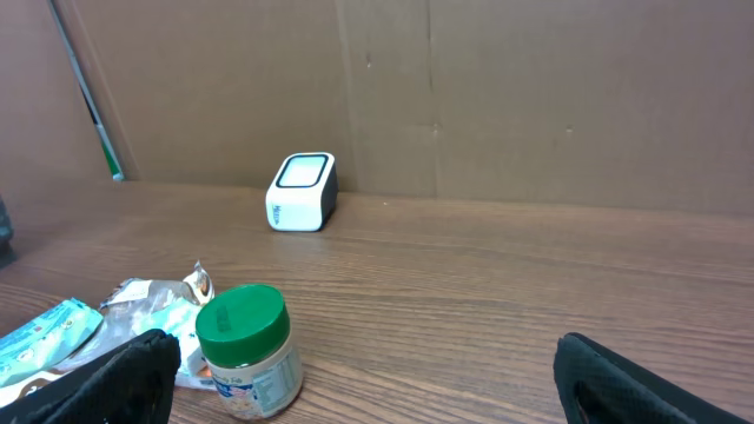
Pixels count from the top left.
After a horizontal flip of this photo, the teal packet located at column 45, row 340 would be on which side of the gripper: left or right?
right
Cropping steadily from the left border, which object starts losing pixels first: the jar or the teal packet located at column 45, row 340?
the teal packet
Which direction, right or left, would you tug the jar to get it farther from the middle of the image?
left
